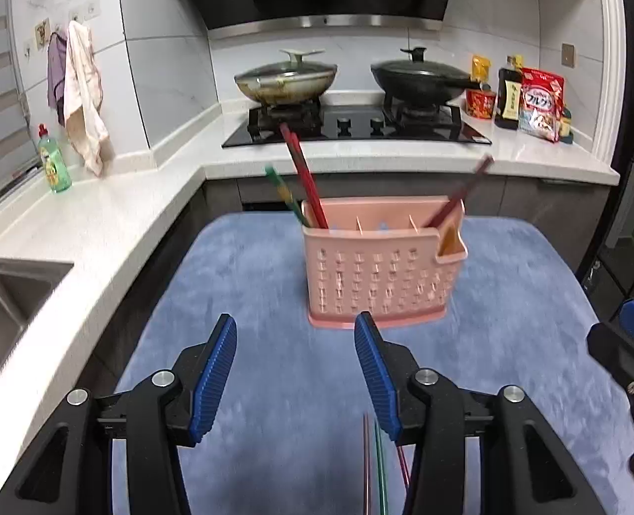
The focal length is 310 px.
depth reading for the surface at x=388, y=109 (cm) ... 95.8
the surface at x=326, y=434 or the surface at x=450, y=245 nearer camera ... surface at x=326, y=434
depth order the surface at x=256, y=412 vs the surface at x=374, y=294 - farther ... surface at x=374, y=294
